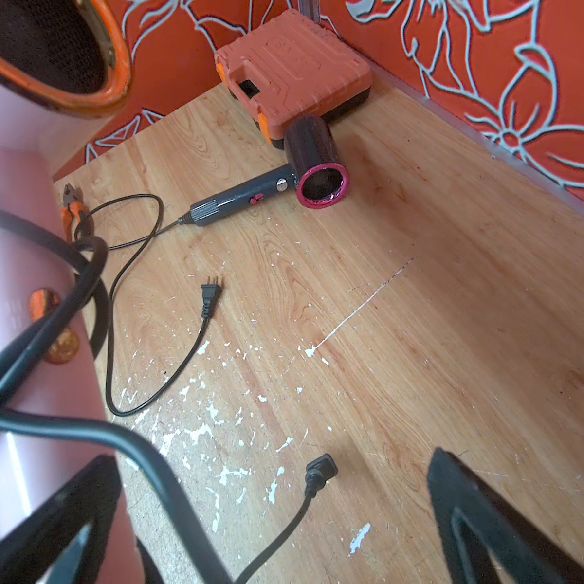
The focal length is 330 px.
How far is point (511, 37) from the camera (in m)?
0.403
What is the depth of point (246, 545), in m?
0.323
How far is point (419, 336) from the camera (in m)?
0.375
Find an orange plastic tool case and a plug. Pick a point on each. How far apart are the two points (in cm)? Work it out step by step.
Orange plastic tool case: pixel (289, 69), depth ≈ 56.0 cm
Plug: pixel (321, 469), depth ≈ 32.7 cm
Gap across the image ≈ 51.6 cm
Depth gap = 56.0 − 32.7 = 23.3 cm
Total distance = √(gap across the image² + depth gap²) = √(51.6² + 23.3²) = 56.6 cm
